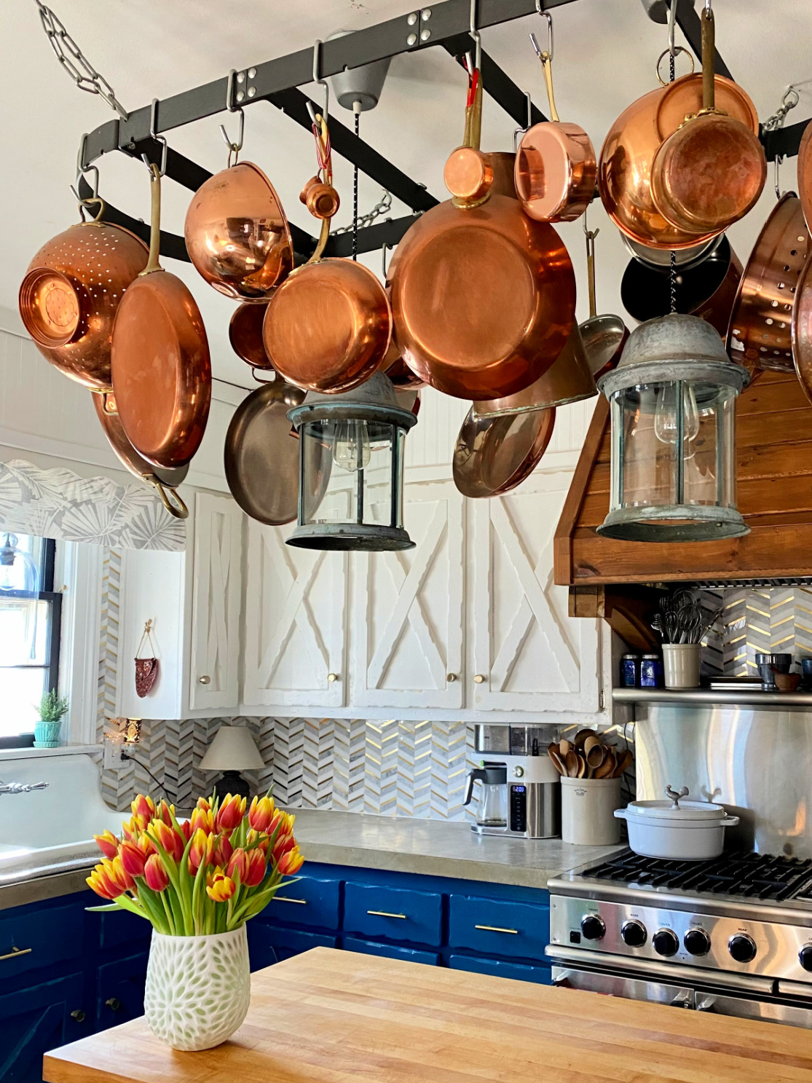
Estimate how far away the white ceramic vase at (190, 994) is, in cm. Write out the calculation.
Opposite edges: (196, 935), (196, 1050)
Physical size: about 18.4 cm
Apparent size = 1050 - 935 = 115 px
Focal length: about 970 px
Depth = focal length * physical size / apparent size = 970 * 18.4 / 115 = 155.2 cm
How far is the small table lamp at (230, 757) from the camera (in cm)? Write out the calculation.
Opposite edges: (232, 725), (233, 795)
Physical size: about 31.1 cm
Apparent size = sqrt((233 - 232)^2 + (795 - 725)^2) = 70 px
Depth = focal length * physical size / apparent size = 970 * 31.1 / 70 = 431.0 cm
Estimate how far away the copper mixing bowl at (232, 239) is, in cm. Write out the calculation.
Opposite edges: (238, 162), (239, 299)
Physical size: about 18.9 cm
Apparent size = sqrt((239 - 238)^2 + (299 - 162)^2) = 137 px
Depth = focal length * physical size / apparent size = 970 * 18.9 / 137 = 133.8 cm
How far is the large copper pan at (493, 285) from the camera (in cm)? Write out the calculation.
Opposite edges: (491, 193), (491, 398)
Physical size: about 24.9 cm
Apparent size = 398 - 193 = 205 px
Depth = focal length * physical size / apparent size = 970 * 24.9 / 205 = 117.8 cm
